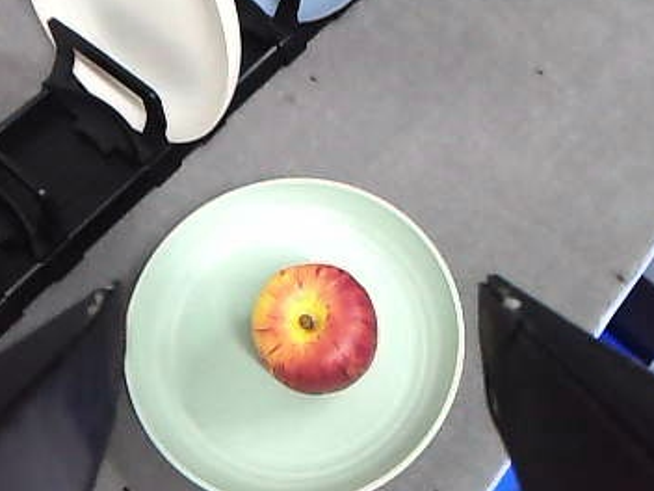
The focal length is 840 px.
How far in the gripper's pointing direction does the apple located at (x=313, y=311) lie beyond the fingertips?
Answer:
28 centimeters
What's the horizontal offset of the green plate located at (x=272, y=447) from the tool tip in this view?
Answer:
left 2 centimeters
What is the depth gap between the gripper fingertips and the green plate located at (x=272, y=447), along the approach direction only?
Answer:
28 centimeters
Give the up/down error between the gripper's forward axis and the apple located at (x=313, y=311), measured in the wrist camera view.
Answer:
down 18 centimeters
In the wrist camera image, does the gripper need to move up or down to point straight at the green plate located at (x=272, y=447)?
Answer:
down
